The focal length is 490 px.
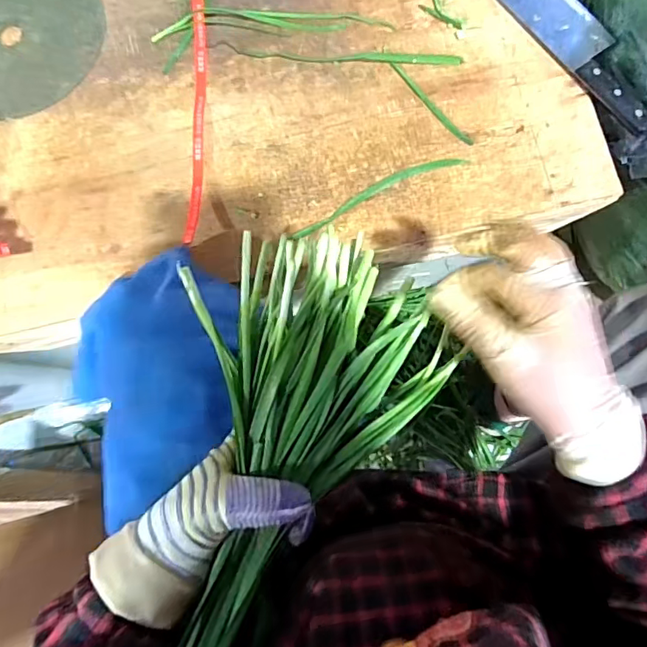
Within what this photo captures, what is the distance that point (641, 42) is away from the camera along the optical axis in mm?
445

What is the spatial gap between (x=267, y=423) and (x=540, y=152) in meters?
0.388

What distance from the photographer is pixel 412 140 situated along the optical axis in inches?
19.71

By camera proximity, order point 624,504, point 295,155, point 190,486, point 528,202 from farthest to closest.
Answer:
1. point 295,155
2. point 528,202
3. point 190,486
4. point 624,504

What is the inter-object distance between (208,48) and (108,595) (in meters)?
0.521

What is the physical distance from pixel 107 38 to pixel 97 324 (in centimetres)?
36.1

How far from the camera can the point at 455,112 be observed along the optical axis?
494 millimetres

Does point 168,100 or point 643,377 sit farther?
point 168,100

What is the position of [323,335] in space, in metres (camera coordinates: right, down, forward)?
(0.002, 0.007, 0.331)

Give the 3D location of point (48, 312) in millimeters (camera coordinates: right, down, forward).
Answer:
(-283, -15, 555)

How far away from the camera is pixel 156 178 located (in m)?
0.538

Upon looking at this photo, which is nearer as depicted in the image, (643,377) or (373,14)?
(643,377)

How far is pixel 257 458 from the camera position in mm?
334

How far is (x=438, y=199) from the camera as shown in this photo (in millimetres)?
492

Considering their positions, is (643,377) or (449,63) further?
(449,63)

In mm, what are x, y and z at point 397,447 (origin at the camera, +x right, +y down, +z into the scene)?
(121, 190, 770)

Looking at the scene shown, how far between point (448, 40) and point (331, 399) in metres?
0.425

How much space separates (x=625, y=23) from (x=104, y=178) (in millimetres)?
591

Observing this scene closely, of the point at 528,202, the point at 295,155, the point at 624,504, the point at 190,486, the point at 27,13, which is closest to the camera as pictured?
the point at 624,504

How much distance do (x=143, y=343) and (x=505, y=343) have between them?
0.952 feet

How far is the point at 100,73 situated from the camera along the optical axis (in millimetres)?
565

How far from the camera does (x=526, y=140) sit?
480 mm

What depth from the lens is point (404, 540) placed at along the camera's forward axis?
36.4 cm
